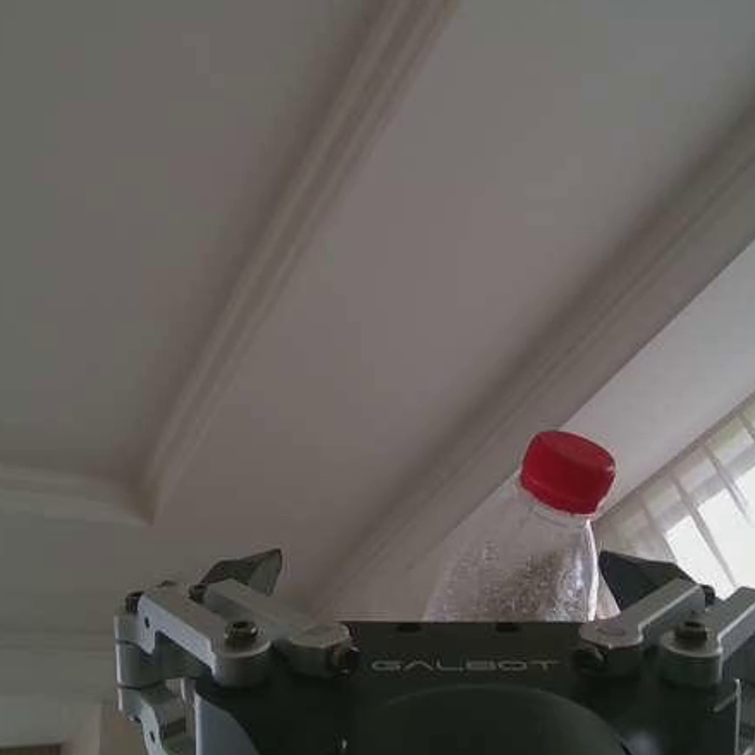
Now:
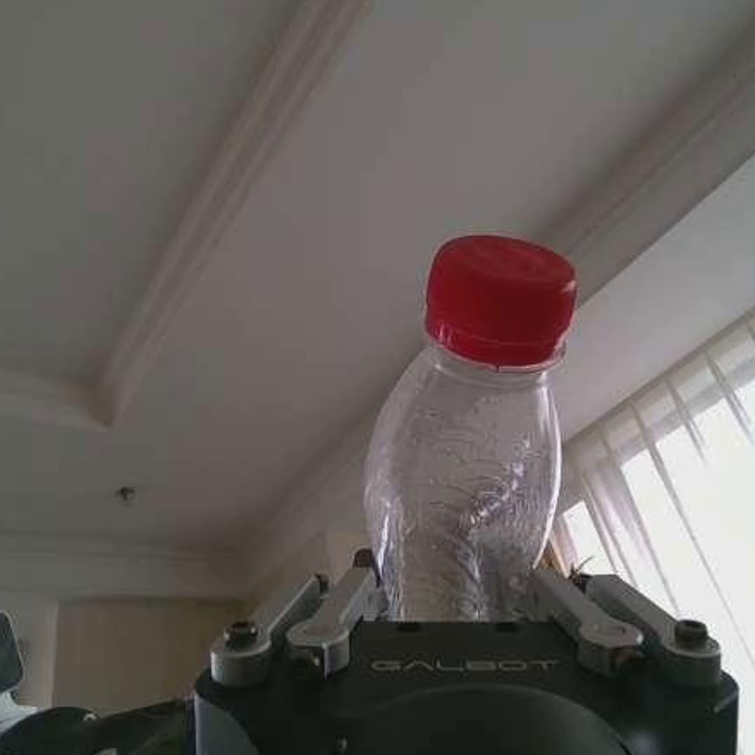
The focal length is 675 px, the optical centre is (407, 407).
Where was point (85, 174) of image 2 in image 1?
[126, 282]
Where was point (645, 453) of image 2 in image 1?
[688, 519]
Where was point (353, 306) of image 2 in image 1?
[385, 390]
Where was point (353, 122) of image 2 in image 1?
[378, 219]
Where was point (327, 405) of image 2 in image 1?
[363, 487]
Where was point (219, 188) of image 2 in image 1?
[252, 287]
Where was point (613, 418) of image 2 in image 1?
[652, 486]
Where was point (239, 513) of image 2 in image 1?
[279, 599]
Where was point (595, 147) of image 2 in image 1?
[613, 224]
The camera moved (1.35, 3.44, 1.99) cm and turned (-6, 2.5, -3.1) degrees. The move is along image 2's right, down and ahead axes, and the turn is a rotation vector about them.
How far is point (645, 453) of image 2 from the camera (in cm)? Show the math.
In image 1: (688, 519)
Lens distortion: small
With the camera's turn undone = (688, 519) rotated by (6, -2.5, 3.1) degrees = (646, 460)
Disparity in y = 460 - 453 = 7 px, too small to triangulate
Depth by eye ≈ 280.2 cm
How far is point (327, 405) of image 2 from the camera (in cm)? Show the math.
In image 1: (363, 487)
Lens distortion: small
With the camera's turn undone = (363, 487) rotated by (6, -2.5, 3.1) degrees = (331, 413)
Disparity in y = 413 - 405 = 8 px, too small to triangulate
Depth by eye ≈ 265.5 cm
